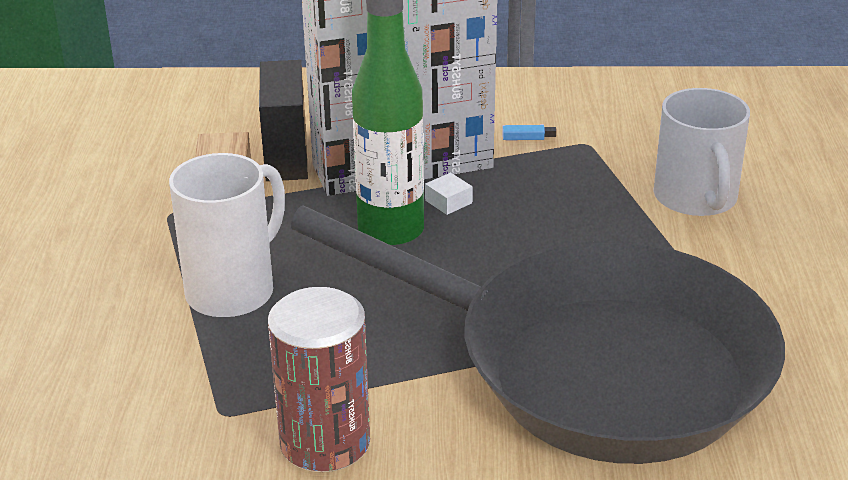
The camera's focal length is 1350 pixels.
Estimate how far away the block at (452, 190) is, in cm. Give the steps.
Real size ≈ 4.1 cm
Edges: (428, 202), (468, 184)
Size in pixels = √((468 − 428)² + (202 − 184)²) = 44 px
Depth = focal length × real size ÷ size in pixels = 1350 × 4.1 ÷ 44 = 125.8 cm
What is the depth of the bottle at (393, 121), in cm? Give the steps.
Real size ≈ 5.8 cm
Edges: (353, 122), (422, 121)
Size in pixels = √((422 − 353)² + (122 − 121)²) = 69 px
Depth = focal length × real size ÷ size in pixels = 1350 × 5.8 ÷ 69 = 113.5 cm
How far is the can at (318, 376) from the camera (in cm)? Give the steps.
Real size ≈ 13.3 cm
Edges: (314, 287), (324, 471)
Size in pixels = √((324 − 314)² + (471 − 287)²) = 184 px
Depth = focal length × real size ÷ size in pixels = 1350 × 13.3 ÷ 184 = 97.6 cm
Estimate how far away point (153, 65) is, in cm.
321.7
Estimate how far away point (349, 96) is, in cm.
120.9
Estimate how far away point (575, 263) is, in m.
1.115
